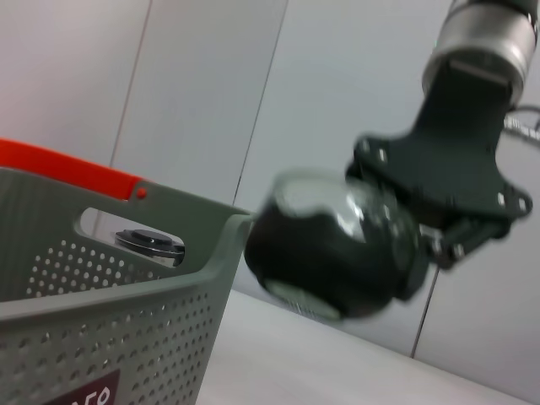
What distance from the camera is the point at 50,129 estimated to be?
1.746 ft

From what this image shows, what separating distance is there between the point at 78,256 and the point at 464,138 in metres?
0.323

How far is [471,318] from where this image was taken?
0.792 m

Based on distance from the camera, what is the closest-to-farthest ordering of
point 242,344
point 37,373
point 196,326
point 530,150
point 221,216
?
point 37,373 < point 196,326 < point 221,216 < point 242,344 < point 530,150

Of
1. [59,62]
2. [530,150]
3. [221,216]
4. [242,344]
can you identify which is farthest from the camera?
[530,150]

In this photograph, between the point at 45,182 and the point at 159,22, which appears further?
the point at 159,22

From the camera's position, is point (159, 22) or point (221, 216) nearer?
point (221, 216)

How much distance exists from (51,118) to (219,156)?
463 millimetres

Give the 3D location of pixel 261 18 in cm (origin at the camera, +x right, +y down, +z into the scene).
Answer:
(-0.6, -33.6, 92.4)

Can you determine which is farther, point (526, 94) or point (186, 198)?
point (526, 94)

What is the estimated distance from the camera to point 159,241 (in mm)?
581

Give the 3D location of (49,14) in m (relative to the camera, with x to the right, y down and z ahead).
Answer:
(-0.206, -0.183, 0.497)

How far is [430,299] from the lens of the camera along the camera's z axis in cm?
81.4

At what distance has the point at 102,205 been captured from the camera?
1.455 ft

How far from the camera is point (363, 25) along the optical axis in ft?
2.924

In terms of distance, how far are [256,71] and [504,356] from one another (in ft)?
2.068

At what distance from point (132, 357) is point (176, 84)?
63.3 cm

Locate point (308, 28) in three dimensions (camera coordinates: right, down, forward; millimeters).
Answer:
(79, -321, 930)

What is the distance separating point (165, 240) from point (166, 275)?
0.173 metres

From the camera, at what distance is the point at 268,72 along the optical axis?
3.132 feet

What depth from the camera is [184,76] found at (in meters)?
0.828

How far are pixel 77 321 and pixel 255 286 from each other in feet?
2.424

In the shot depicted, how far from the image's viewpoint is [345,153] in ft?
2.917
